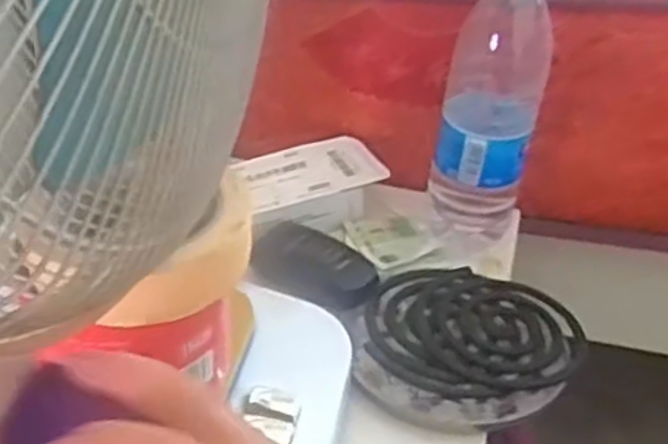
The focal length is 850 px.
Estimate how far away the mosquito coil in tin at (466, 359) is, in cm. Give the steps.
Edges: (352, 349), (587, 349)
True size: about 15.4 cm
Apparent size = 587 - 352 = 235 px
Depth = focal length * true size / apparent size = 850 * 15.4 / 235 = 55.7 cm
